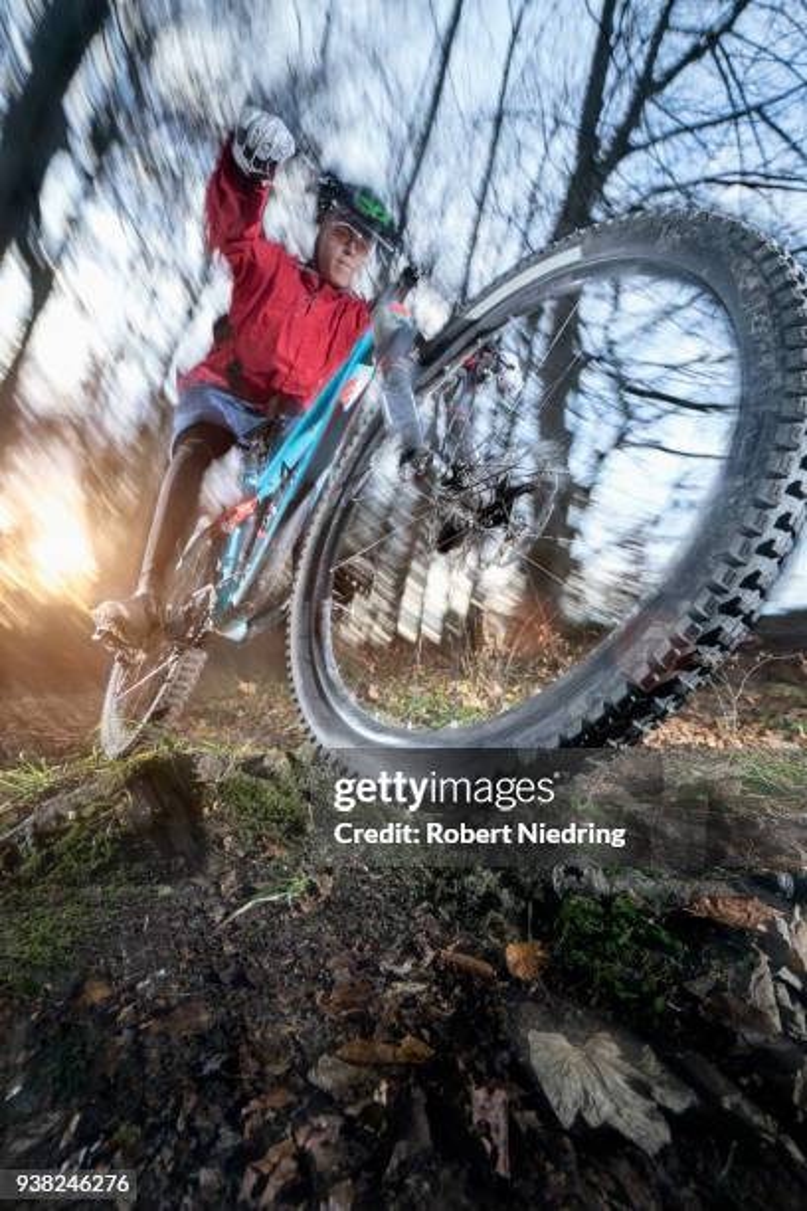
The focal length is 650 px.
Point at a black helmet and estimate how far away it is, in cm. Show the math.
Pixel: (355, 206)
Opposite edges: (319, 185), (396, 234)
Size in pixels = sqrt((396 - 319)^2 + (234 - 185)^2) = 91 px
Actual size ≈ 22.3 cm
Depth = focal length * actual size / size in pixels = 650 * 22.3 / 91 = 159.3 cm
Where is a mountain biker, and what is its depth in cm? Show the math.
Pixel: (258, 337)
Opposite edges: (139, 638), (329, 175)
Size in pixels = sqrt((329 - 139)^2 + (638 - 175)^2) = 500 px
Actual size ≈ 134.8 cm
Depth = focal length * actual size / size in pixels = 650 * 134.8 / 500 = 175.2 cm
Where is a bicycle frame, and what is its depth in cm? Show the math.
Pixel: (315, 450)
Opposite edges: (212, 624), (414, 272)
Size in pixels = sqrt((414 - 212)^2 + (624 - 272)^2) = 406 px
Actual size ≈ 98.1 cm
Depth = focal length * actual size / size in pixels = 650 * 98.1 / 406 = 157.1 cm
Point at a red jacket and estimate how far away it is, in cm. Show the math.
Pixel: (271, 307)
Opposite edges: (224, 149), (301, 408)
Size in pixels = sqrt((301 - 224)^2 + (408 - 149)^2) = 270 px
Actual size ≈ 73.1 cm
Depth = focal length * actual size / size in pixels = 650 * 73.1 / 270 = 176.0 cm
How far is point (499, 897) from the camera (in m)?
0.92
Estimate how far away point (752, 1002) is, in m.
0.76
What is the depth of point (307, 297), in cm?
179.9
